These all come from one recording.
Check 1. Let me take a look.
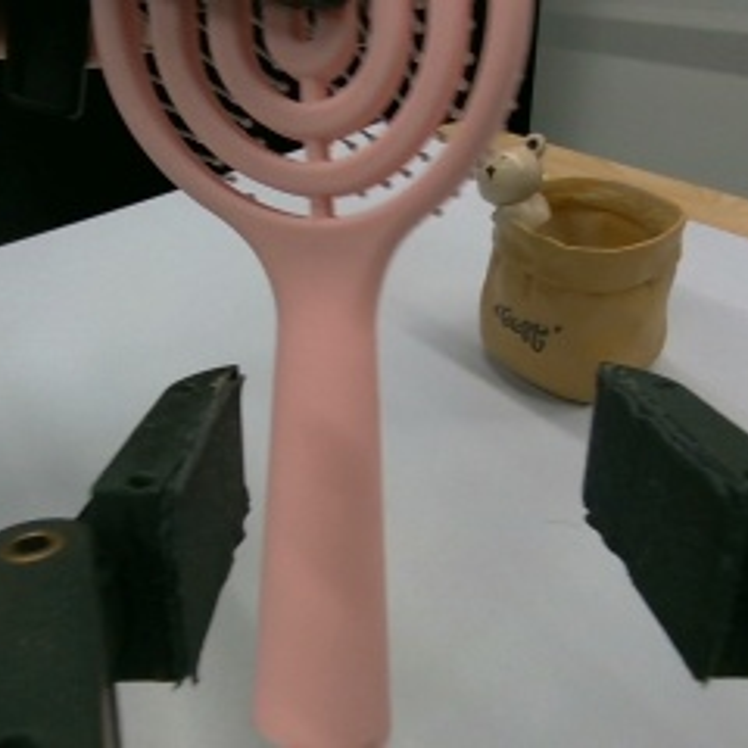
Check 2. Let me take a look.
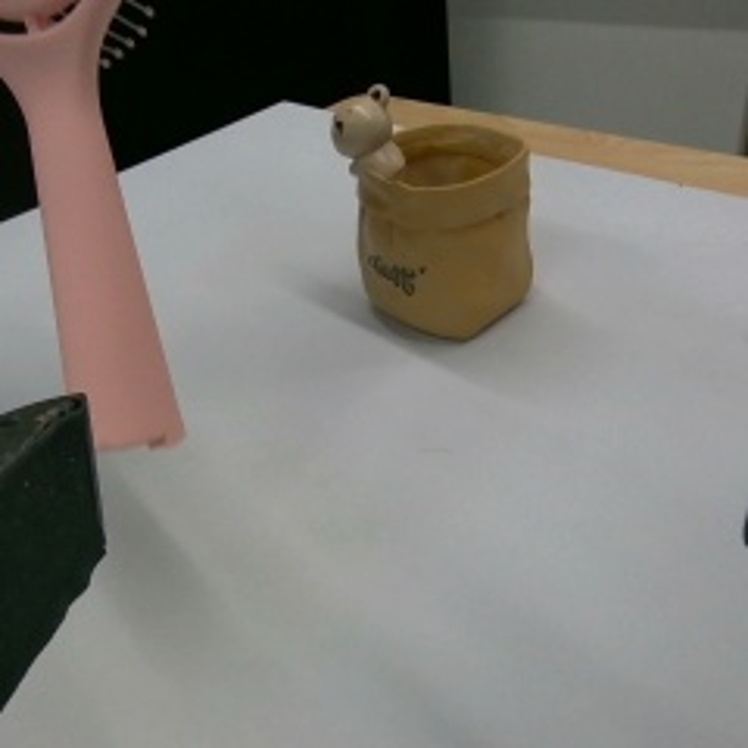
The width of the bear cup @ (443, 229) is 7.5 centimeters.
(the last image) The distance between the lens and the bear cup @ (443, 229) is 28.0 centimeters.
